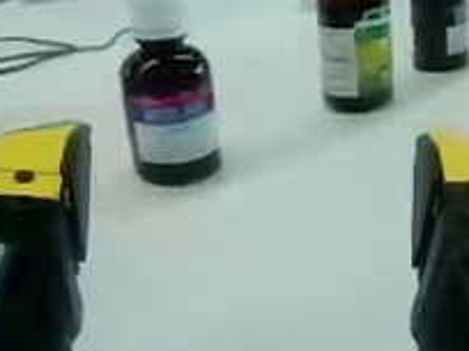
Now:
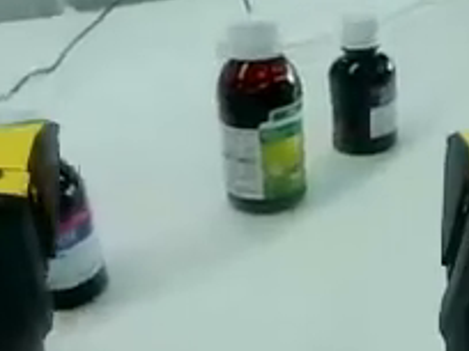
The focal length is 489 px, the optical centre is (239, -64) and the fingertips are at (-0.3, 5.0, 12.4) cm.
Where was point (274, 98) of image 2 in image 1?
[367, 2]
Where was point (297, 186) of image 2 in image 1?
[386, 86]
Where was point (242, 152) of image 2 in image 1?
[338, 52]
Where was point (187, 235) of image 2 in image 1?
[284, 130]
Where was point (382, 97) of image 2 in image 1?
[457, 17]
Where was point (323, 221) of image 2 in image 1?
[403, 126]
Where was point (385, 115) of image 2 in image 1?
[459, 34]
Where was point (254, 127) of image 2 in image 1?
[349, 26]
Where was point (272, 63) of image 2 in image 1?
out of view
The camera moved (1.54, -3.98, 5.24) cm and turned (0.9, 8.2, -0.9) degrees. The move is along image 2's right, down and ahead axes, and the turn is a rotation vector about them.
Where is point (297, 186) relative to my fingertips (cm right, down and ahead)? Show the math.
In image 1: (386, 86)
Lens distortion: too large to triangulate
Depth ≈ 24.9 cm
Right of the camera ≈ 3.3 cm
Down from the camera ≈ 14.2 cm
From the fingertips = (right, down, depth) − fingertips = (3.3, 14.2, 24.9) − (-0.3, 5.0, 12.4) = (3.6, 9.2, 12.5) cm
If I closed now, would that point be between the fingertips? no
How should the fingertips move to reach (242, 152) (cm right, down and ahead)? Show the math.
In image 1: (338, 52)
Lens distortion: too large to triangulate
Depth ≈ 24.4 cm
Right of the camera ≈ 0.2 cm
Down from the camera ≈ 11.6 cm
From the fingertips = (right, down, depth) − fingertips = (0.2, 11.6, 24.4) − (-0.3, 5.0, 12.4) = (0.5, 6.6, 12.0) cm
If I closed now, would that point be between the fingertips? no
